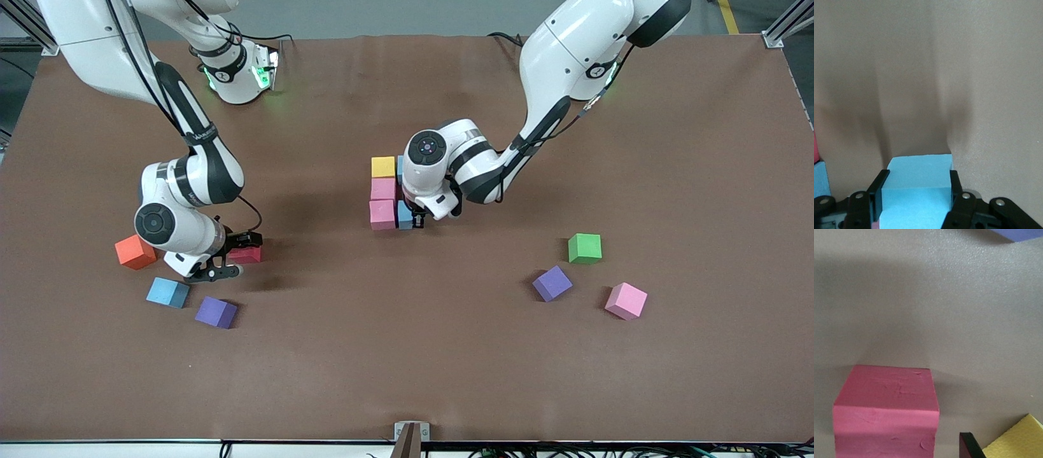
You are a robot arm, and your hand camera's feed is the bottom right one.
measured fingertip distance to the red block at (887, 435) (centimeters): 2
